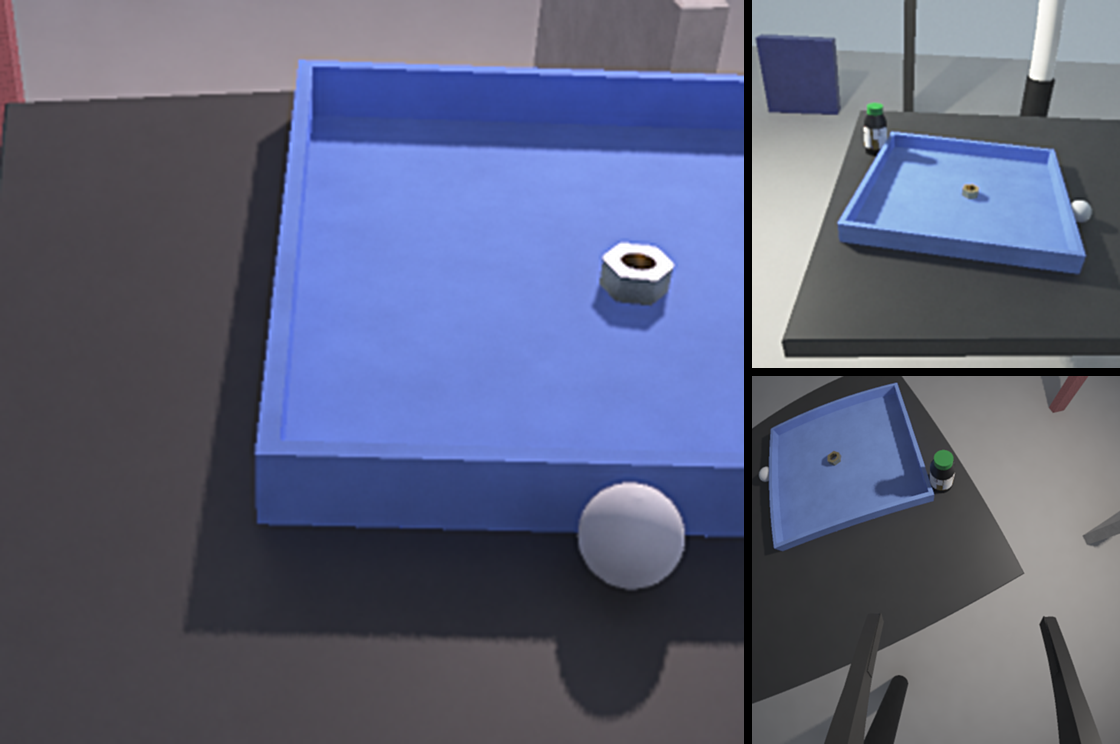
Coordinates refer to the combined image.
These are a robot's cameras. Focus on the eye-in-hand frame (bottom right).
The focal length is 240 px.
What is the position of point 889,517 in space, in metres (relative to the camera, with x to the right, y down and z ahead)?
(-0.085, -0.076, 0.436)

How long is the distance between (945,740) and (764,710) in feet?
3.749

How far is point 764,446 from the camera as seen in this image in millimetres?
456

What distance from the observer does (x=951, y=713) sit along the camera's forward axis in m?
1.114

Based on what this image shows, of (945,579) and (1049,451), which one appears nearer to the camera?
(945,579)

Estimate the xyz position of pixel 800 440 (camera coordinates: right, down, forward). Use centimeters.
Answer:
(-31.5, -27.2, 45.5)

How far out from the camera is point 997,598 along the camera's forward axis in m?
1.200

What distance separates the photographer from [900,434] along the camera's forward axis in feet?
1.502

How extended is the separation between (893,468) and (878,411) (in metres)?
0.164

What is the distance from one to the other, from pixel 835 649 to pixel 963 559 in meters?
0.290

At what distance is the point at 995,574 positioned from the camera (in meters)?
0.426

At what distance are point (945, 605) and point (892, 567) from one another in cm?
11.5

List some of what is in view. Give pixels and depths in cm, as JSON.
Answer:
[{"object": "ball", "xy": [764, 474], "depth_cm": 41.5}, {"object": "nut", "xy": [835, 460], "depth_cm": 43.4}, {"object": "bottle", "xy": [942, 471], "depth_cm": 37.0}, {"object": "tray", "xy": [859, 474], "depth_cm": 44.4}]

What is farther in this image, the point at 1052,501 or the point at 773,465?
the point at 1052,501

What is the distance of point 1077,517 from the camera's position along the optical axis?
50.04 inches

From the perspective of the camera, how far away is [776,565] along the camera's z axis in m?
0.420

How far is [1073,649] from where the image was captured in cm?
116.7
